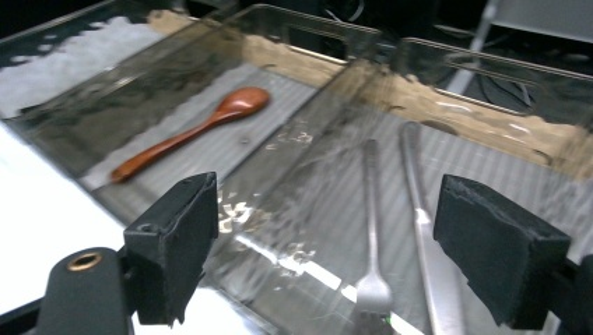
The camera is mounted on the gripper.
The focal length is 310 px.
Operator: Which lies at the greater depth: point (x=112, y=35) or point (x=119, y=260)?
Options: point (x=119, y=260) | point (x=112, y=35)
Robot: point (x=112, y=35)
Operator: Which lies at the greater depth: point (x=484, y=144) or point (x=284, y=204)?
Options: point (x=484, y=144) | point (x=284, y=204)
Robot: point (x=484, y=144)
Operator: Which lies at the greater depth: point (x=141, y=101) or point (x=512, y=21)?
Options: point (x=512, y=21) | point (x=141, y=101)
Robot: point (x=512, y=21)
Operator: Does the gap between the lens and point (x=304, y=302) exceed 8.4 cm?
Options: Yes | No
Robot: Yes
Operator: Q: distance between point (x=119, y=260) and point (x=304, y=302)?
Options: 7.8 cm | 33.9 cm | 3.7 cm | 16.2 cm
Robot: 16.2 cm
